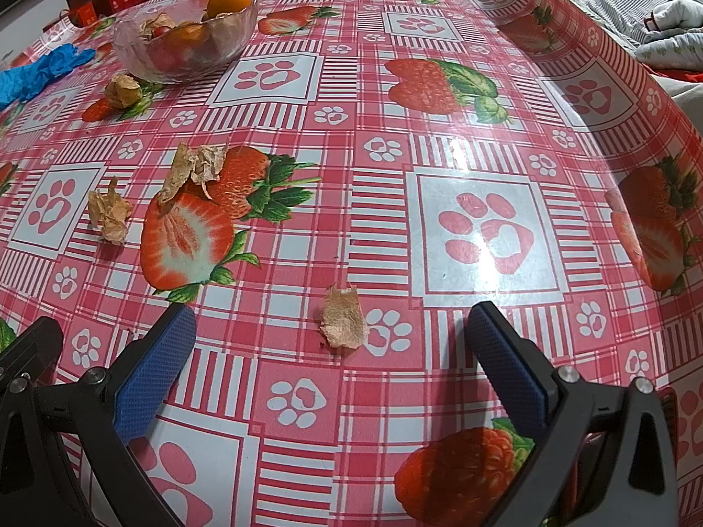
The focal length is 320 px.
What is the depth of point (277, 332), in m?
0.11
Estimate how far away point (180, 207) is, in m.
0.14
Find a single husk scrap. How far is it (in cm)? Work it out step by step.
Position in the image: (344, 318)
Opposite edges: (321, 316), (365, 320)
Apparent span = √((365 − 321)² + (320 − 316)²) = 44 px
Real span ≈ 1.6 cm
Depth = focal length × real span / apparent span = 320 × 1.6 / 44 = 11.6 cm
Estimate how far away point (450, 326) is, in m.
0.11
